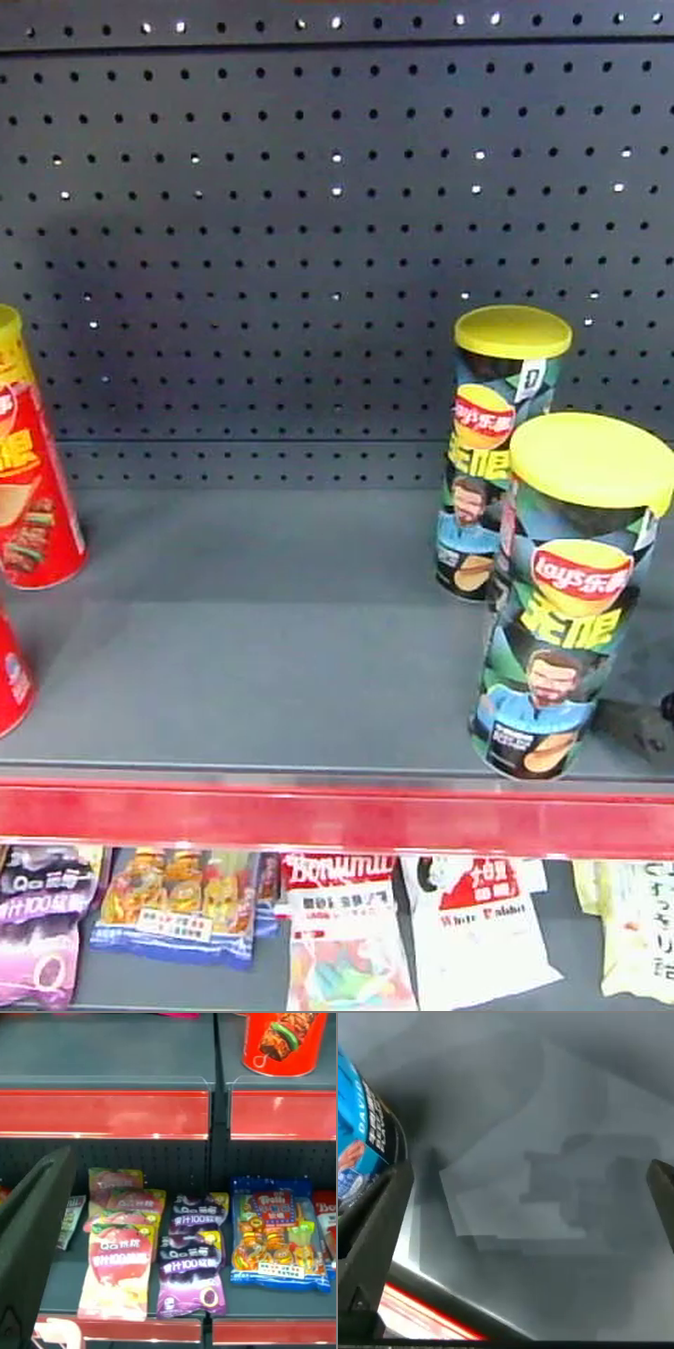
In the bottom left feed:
(1) Check whether the width of the candy bags near (194, 1268) is under 5.1 centimetres. Return a boolean.
Solution: False
(2) Quick one: depth of the candy bags near (194, 1268)?
Solution: 62.4 centimetres.
